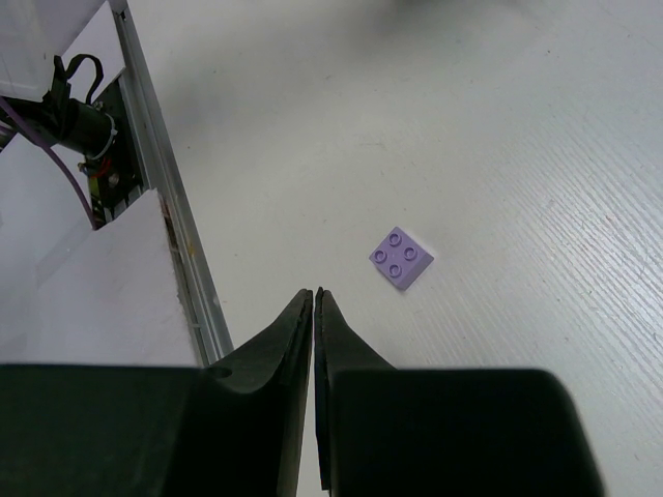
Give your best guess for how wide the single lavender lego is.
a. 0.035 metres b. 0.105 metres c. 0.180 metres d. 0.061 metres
a
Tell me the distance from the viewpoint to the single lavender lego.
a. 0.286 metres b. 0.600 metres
a
